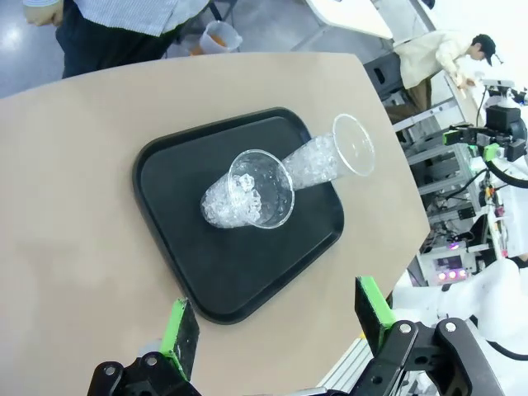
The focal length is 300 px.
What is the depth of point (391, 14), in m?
3.027
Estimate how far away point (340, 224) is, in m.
0.573
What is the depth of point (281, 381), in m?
0.436
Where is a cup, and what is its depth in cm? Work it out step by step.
Pixel: (253, 194)
Endpoints: (209, 188), (292, 188)
Size in pixels = 292 - 209 = 83 px
Actual size ≈ 10.7 cm
Distance = focal length × actual size / size in pixels = 300 × 10.7 / 83 = 38.7 cm
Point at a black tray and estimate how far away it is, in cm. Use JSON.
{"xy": [229, 271], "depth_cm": 41.5}
